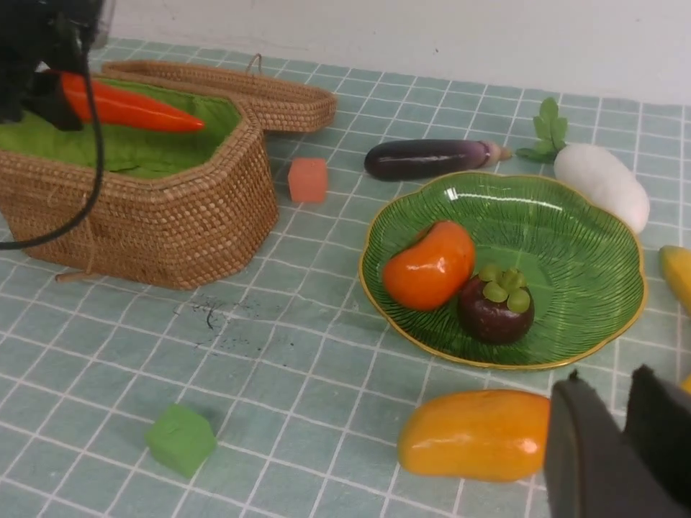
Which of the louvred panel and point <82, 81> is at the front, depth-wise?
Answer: The camera can't see the louvred panel from here.
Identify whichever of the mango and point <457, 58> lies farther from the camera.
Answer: point <457, 58>
